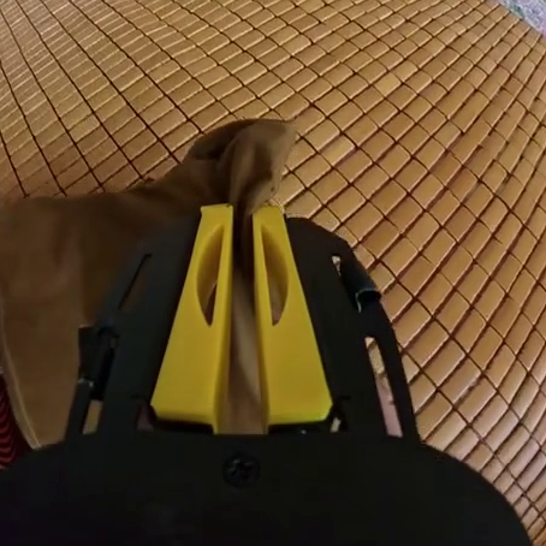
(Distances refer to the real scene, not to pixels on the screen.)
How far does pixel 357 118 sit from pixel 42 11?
61.9 centimetres

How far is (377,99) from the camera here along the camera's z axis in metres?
0.371

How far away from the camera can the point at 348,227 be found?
33.2 cm

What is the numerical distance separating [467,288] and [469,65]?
32.9 cm

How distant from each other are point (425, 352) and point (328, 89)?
31.5 centimetres

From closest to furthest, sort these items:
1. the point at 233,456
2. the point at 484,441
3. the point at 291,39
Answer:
the point at 233,456 < the point at 484,441 < the point at 291,39

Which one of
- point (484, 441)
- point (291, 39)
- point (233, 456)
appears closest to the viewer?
point (233, 456)

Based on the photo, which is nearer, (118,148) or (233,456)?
(233,456)

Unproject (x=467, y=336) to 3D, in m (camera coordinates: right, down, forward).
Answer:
(0.193, 0.069, 0.310)

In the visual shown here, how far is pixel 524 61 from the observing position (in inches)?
15.59

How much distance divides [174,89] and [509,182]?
1.421ft

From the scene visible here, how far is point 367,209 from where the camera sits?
0.338 meters

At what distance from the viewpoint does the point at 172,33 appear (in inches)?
15.31

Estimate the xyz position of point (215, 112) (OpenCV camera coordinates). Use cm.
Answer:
(-6.5, -18.4, 35.5)

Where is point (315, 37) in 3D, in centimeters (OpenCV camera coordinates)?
(6.6, -32.0, 39.0)

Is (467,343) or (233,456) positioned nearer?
(233,456)

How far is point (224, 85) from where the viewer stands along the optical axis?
14.42 inches

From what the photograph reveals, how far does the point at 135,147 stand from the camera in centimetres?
34.5

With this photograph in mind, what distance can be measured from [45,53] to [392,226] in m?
0.572

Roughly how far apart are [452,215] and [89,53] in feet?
1.767

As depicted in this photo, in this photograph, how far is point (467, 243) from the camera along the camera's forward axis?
0.334 metres

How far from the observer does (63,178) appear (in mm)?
335
